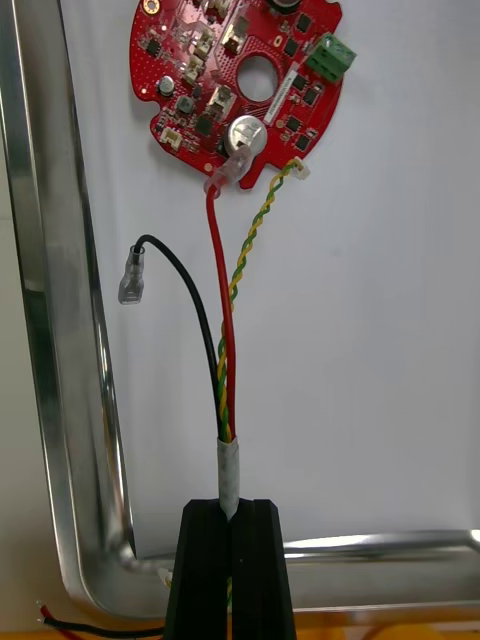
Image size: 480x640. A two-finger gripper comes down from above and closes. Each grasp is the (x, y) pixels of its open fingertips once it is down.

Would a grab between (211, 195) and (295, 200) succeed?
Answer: No

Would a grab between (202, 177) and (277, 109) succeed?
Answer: Yes

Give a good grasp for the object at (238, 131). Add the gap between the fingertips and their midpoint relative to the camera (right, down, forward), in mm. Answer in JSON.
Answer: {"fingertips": [[195, 147], [282, 151]], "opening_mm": 38, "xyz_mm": [4, -73, 169]}

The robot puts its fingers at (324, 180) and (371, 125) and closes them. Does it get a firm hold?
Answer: No

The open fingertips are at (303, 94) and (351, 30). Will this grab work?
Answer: Yes

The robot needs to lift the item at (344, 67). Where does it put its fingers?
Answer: [[307, 97], [346, 23]]

